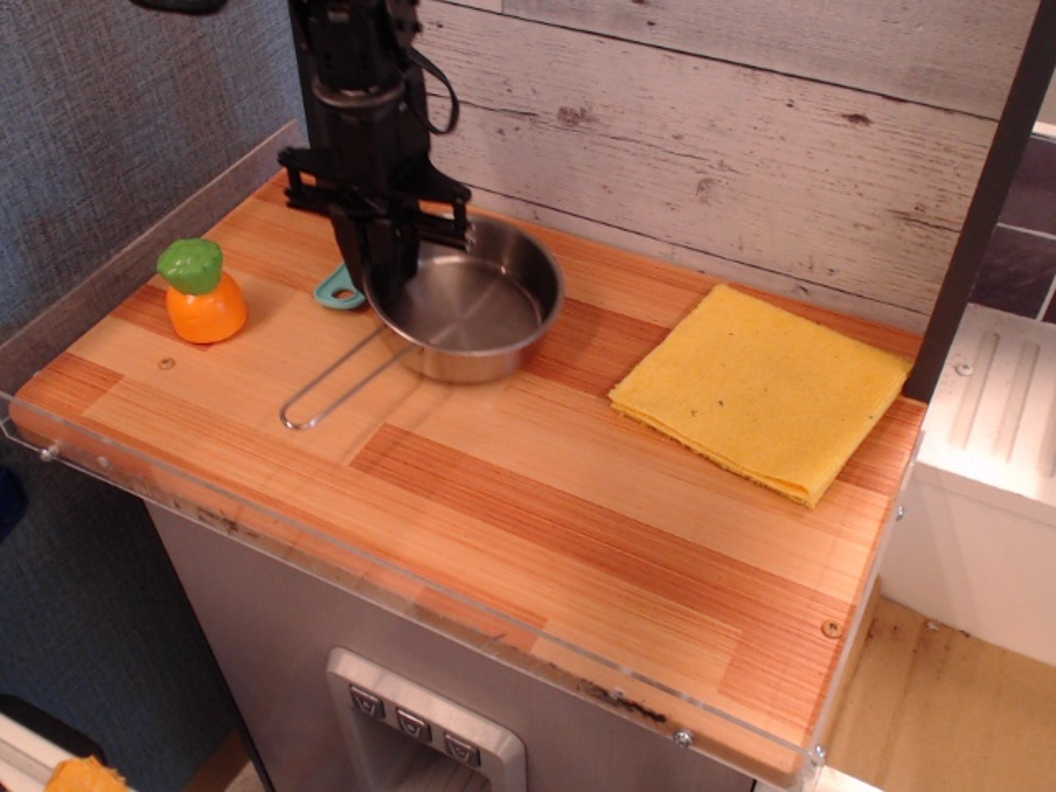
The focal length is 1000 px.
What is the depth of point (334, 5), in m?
0.42
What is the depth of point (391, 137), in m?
0.45
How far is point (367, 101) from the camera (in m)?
0.43
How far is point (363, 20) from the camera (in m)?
0.41
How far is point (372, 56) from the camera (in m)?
0.42
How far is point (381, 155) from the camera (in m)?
0.45
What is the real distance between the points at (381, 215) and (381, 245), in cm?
1.5
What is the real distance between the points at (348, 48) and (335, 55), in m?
0.007
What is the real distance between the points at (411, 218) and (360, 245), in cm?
3.5
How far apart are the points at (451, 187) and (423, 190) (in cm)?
1.3
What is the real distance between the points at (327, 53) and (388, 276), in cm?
11.0
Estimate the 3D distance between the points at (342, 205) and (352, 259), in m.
0.03
